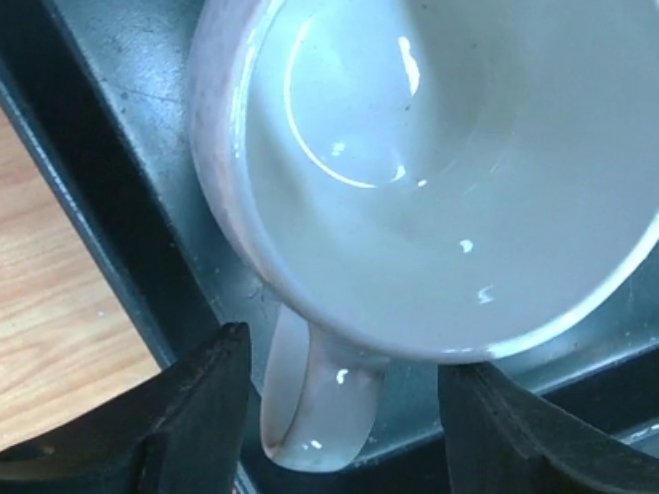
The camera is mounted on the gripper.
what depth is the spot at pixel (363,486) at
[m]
Around 0.218 m

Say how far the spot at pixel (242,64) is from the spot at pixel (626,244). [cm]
Around 7.3 cm

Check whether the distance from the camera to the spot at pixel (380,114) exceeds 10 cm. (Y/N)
Y

